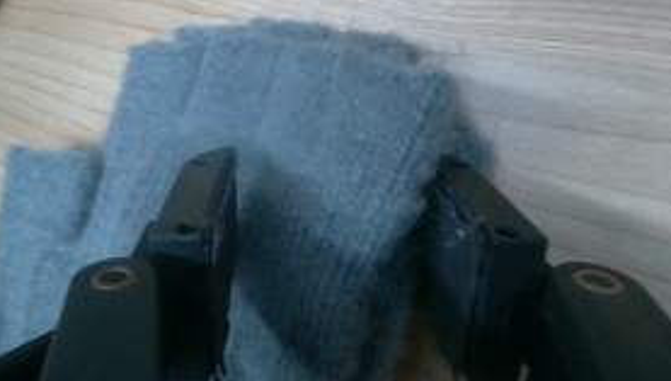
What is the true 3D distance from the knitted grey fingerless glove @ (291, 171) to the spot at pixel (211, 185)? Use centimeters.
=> 1.7 cm
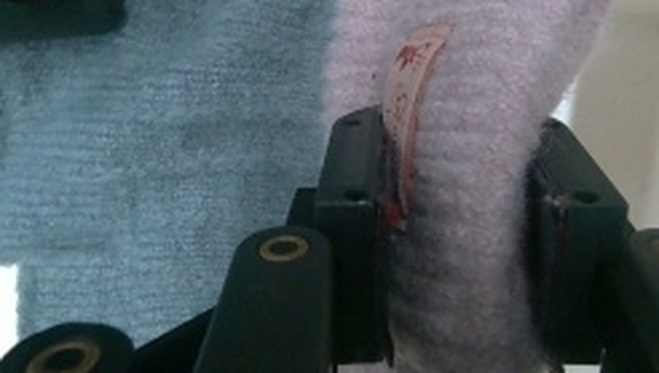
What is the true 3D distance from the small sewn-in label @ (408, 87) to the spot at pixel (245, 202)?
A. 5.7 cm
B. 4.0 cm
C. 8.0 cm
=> B.
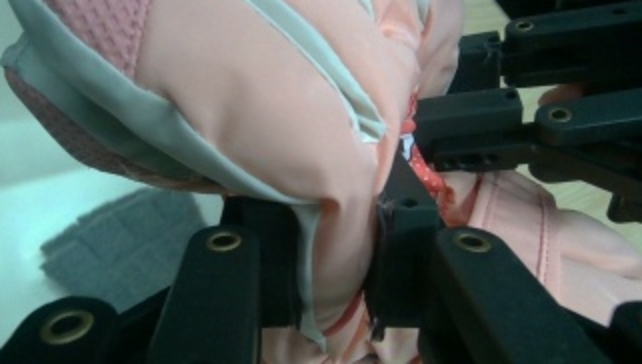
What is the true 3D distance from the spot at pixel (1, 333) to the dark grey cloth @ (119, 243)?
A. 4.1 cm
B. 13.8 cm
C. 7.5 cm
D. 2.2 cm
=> C.
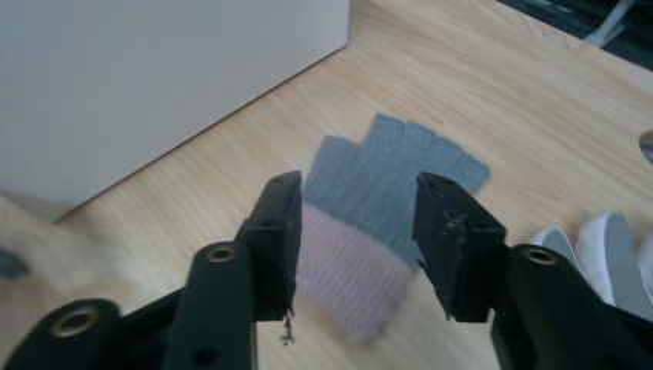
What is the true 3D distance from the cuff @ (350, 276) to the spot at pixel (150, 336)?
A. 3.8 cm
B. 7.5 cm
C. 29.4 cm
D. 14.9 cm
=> D.
